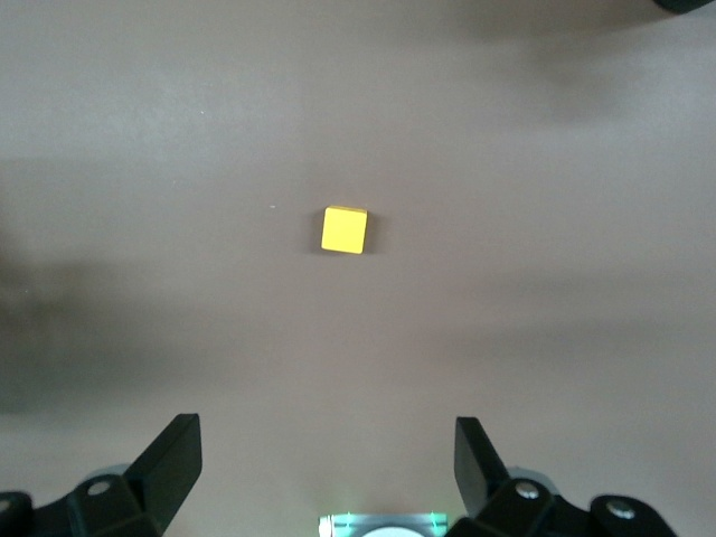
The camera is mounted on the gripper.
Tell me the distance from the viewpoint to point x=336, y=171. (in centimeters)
55.2 centimeters, roughly.
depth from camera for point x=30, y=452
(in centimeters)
It's roughly 65.7 centimeters from the lens.
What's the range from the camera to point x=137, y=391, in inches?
Estimated at 24.8 inches.
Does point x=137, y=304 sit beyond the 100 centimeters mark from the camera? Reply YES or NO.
NO
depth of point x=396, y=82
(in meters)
Point x=396, y=82 sits about 0.525 meters away.
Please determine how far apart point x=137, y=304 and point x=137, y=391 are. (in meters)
It comes to 0.133 meters.
